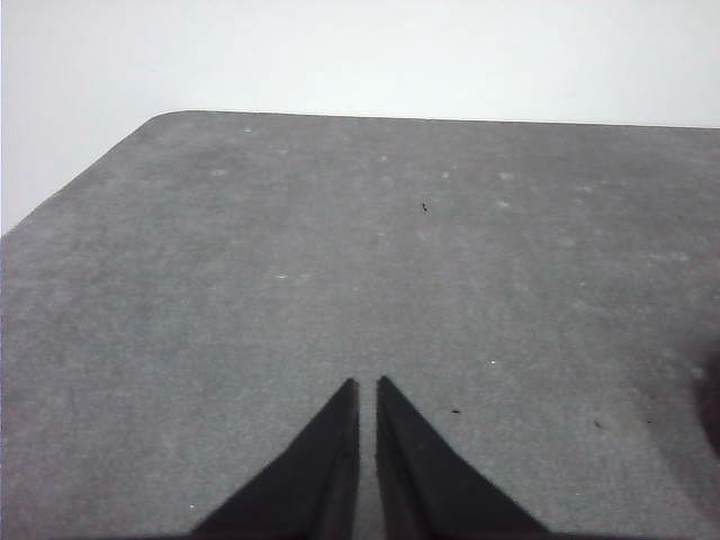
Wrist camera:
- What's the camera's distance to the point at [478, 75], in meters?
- around 0.676 meters
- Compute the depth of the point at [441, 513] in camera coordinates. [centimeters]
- around 7.0 centimeters
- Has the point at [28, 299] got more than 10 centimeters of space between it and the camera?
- yes
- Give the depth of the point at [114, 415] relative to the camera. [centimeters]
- around 26.2 centimeters
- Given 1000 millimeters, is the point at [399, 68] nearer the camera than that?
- yes
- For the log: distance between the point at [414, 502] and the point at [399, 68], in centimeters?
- around 66.8 centimeters
